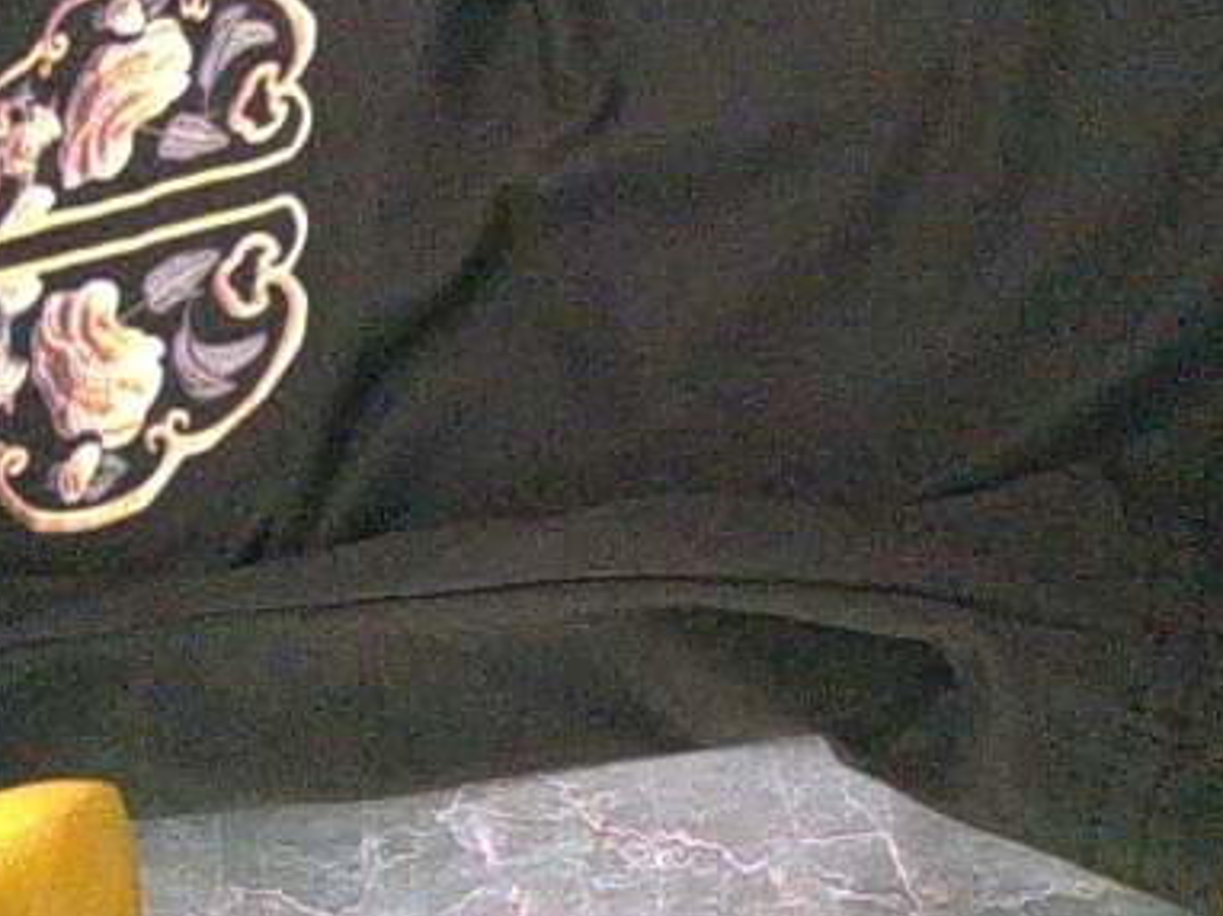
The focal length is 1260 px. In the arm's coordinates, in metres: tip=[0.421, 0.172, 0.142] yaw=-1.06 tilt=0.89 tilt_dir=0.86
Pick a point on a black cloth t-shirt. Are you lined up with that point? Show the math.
Black cloth t-shirt: at (427, 200)
Going straight down, the gripper lands at: (980, 845)
Gap right in the image ~ -0.112 m
Gap up in the image ~ 0.136 m
Image right, in the arm's axes = (cos(yaw), sin(yaw)) = (cos(-1.06), sin(-1.06)) = (0.489, -0.872)
Image up, in the arm's axes = (-sin(yaw), cos(yaw)) = (0.872, 0.489)
Move = gap right * image right + gap up * image up = -0.112 * (0.489, -0.872) + 0.136 * (0.872, 0.489) = (0.064, 0.164) m
New position = tip + move = (0.421, 0.172) + (0.064, 0.164) = (0.485, 0.336) m
Distance to move = sqrt(0.064**2 + 0.164**2) = 0.176 m
Lined up (within 0.02 m)? 0.176 >= 0.02, so no
